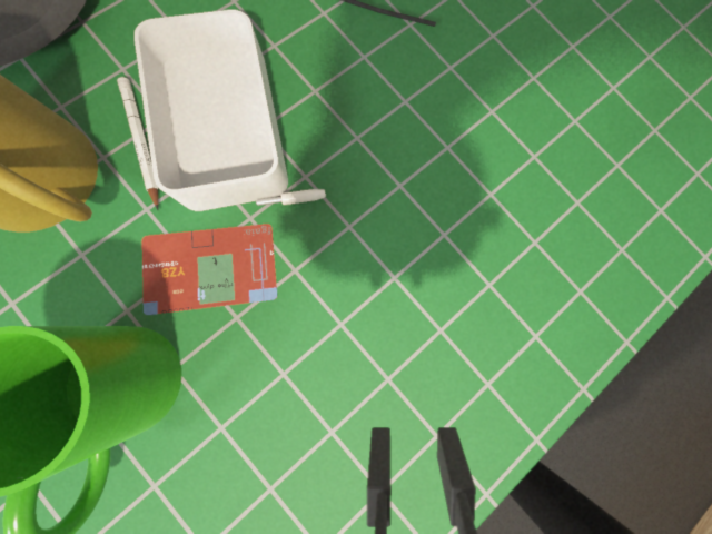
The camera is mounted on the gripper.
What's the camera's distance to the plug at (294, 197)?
0.253 m

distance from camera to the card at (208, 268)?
0.253 m

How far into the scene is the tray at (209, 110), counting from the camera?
0.270 m

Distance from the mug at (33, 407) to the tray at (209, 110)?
0.211 m

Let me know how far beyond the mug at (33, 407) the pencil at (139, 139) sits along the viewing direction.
0.048 m

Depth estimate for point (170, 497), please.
0.230 m

